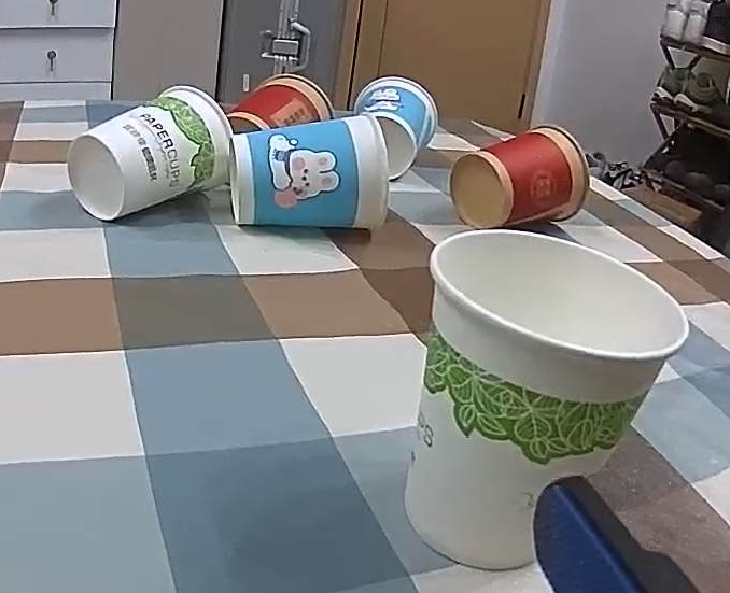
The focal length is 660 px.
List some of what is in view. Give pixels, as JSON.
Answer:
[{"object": "green leaf band", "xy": [529, 404]}]

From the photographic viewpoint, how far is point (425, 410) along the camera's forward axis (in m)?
0.183

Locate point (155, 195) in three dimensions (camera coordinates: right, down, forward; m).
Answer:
(-0.121, -0.059, 0.369)

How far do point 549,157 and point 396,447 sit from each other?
0.290m

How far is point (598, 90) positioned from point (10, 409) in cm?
273.7

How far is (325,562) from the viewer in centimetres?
18.1

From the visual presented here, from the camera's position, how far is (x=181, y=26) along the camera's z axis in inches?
66.26

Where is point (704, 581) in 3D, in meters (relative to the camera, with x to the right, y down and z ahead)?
(0.121, 0.097, 0.193)

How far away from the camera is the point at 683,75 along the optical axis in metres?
1.895

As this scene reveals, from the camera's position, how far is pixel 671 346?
0.157 m

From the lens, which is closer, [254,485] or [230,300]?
[254,485]

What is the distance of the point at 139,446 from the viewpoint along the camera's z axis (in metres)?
0.208

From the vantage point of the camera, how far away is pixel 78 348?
0.819 ft

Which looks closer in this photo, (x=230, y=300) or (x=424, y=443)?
(x=424, y=443)

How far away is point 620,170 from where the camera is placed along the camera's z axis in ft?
7.431

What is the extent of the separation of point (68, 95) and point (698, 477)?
1.813 meters

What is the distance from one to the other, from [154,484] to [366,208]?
229mm

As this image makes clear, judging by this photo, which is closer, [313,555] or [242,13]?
[313,555]
